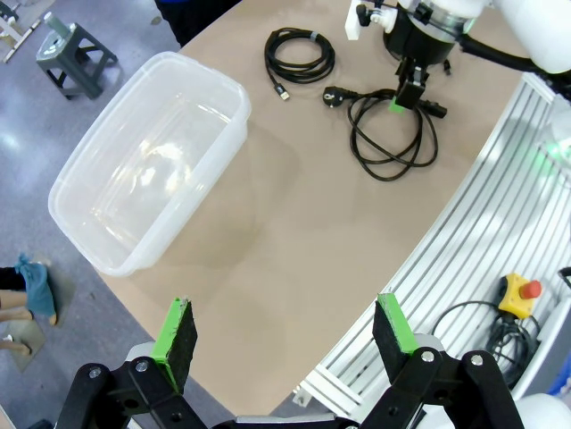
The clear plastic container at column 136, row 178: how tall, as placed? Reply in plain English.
In this pose, the height of the clear plastic container at column 136, row 178 is 11.4 cm.
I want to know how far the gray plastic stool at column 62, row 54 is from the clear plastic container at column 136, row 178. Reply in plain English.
As the crow flies, the gray plastic stool at column 62, row 54 to the clear plastic container at column 136, row 178 is 138.3 cm.
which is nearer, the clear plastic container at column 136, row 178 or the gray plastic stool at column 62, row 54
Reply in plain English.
Between the clear plastic container at column 136, row 178 and the gray plastic stool at column 62, row 54, the one more in the foreground is the clear plastic container.
